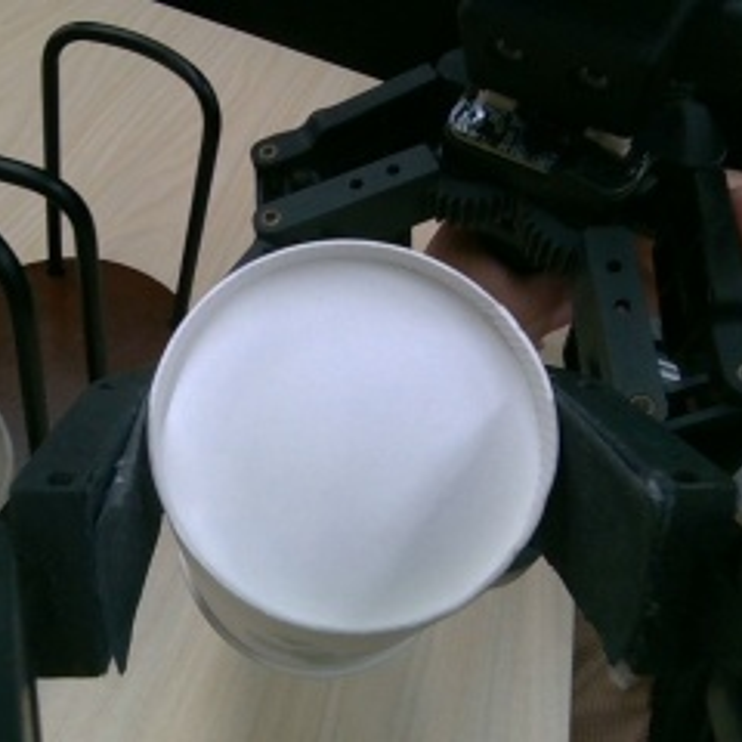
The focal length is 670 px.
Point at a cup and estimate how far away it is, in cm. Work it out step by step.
Pixel: (353, 415)
Edge pixels: (179, 547), (518, 331)
Size in pixels = sqrt((518 - 179)^2 + (547 - 331)^2) = 402 px
True size: about 5.1 cm
Depth = focal length * true size / size in pixels = 670 * 5.1 / 402 = 8.5 cm
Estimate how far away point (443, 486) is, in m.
0.083
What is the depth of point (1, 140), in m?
0.386
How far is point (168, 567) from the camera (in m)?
0.247
